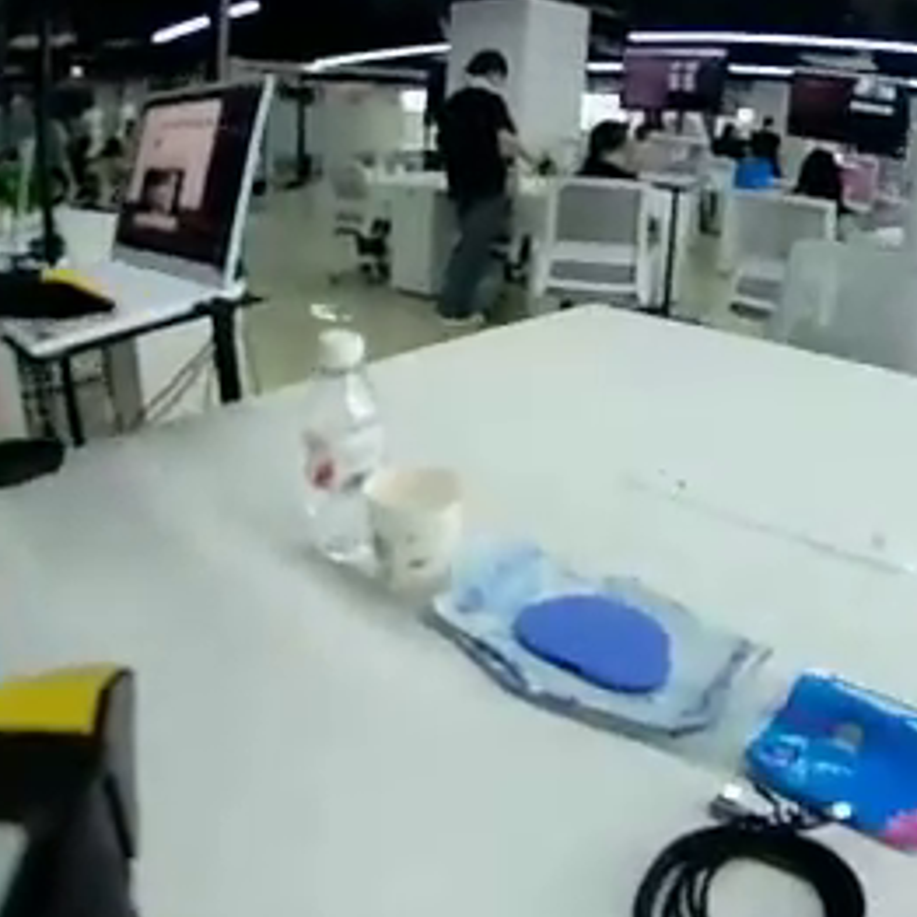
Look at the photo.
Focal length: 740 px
To crop this photo so the cup is cut out but the monitor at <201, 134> stays in, which side should be trimmed: left or right?

Right

Pushing the cup over toward the monitor: right or left, camera view?

Left

Suppose the wrist-camera picture is spun 180 degrees. Of the bottle at <341, 414> or the monitor, which ends up closer to the image's bottom?

The monitor

Suppose a radar at the camera lens pinged once. Would the echo off the monitor arrive before the echo off the bottle at <341, 414>?

No

With focus locked on the cup, does the monitor sit behind the focus or in front of the focus?

Behind the focus

